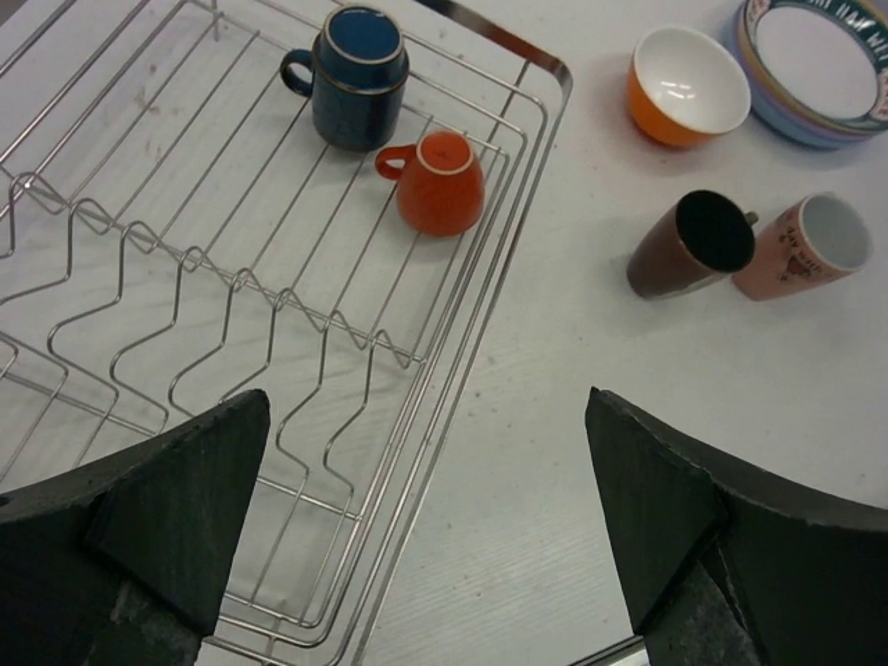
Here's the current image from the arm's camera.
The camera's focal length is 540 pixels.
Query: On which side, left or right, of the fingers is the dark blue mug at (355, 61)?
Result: left
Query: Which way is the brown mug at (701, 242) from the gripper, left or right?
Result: right
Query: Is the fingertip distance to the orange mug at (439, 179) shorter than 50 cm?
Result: yes
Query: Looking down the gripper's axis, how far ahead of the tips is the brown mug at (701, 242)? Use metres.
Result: 0.258 m
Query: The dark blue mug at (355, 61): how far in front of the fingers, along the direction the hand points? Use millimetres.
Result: 266 mm
